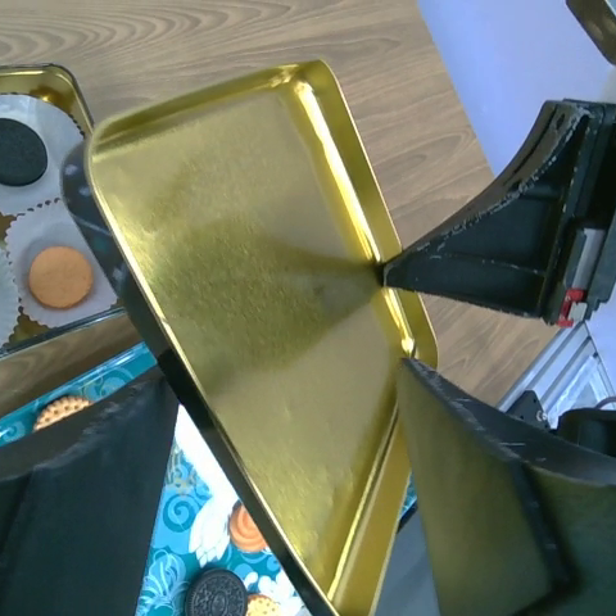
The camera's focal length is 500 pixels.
**Look at the black cookie at pixel 8,150. Is the tray at pixel 250,179 closer to the camera than that, or farther?**
Closer.

**State whether the gripper appears to the left or right of the orange cookie at pixel 62,276 in the photo.**
Right.

**gripper needs to avoid the tray at pixel 250,179 — move left or right?**
Right.

**Look at the tray at pixel 250,179: is the black cookie at pixel 8,150 to its left or its right in the photo?**
Left.

